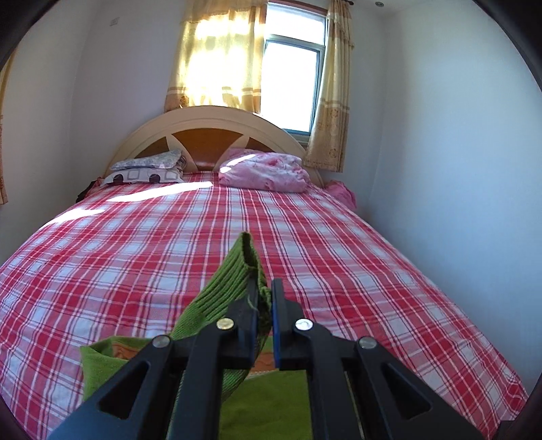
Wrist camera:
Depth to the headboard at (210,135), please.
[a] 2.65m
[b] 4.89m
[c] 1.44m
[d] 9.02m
c

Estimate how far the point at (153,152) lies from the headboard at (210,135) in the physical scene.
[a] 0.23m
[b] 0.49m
b

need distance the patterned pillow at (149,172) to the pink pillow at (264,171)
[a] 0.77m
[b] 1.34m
a

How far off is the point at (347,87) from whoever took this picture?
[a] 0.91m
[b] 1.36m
b

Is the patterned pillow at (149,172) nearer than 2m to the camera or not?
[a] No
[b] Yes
b

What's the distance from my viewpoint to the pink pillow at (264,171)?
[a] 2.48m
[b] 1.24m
b

